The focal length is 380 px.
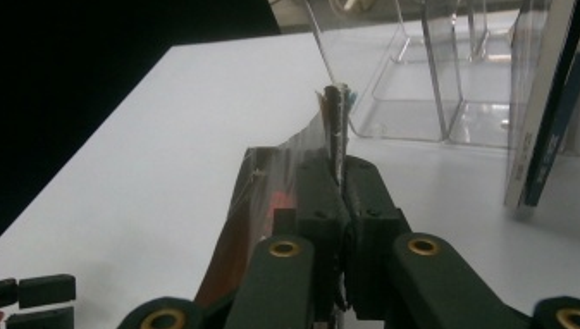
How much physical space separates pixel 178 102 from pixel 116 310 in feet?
0.941

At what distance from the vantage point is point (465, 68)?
331 mm

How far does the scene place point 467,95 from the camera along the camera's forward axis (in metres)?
0.311

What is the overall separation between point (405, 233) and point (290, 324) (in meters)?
0.034

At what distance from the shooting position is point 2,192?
1.136m

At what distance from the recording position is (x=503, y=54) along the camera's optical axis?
0.325 metres

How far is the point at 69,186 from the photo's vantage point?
0.497 metres

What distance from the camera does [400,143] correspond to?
12.35 inches

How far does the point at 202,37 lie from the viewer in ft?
5.743

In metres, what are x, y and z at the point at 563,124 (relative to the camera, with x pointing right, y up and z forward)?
(0.129, 0.019, 0.171)

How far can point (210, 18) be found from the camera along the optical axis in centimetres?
167.6

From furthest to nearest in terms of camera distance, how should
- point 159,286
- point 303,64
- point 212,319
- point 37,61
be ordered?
point 37,61
point 303,64
point 159,286
point 212,319

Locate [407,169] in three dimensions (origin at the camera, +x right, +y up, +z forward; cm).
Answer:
(9.3, -0.4, 29.3)

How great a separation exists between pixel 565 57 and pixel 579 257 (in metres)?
0.124

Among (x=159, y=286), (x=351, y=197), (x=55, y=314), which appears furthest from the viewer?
(x=159, y=286)

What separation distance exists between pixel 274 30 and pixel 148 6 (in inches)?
21.00

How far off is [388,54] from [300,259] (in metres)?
0.355

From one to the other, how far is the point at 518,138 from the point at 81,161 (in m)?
0.532

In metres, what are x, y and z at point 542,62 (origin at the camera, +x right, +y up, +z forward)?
(0.106, 0.042, 0.152)

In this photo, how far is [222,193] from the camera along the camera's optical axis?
0.365m

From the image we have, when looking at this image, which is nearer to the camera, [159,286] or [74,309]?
[159,286]

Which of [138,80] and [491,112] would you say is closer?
[491,112]

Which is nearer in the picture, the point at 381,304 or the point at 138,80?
the point at 381,304
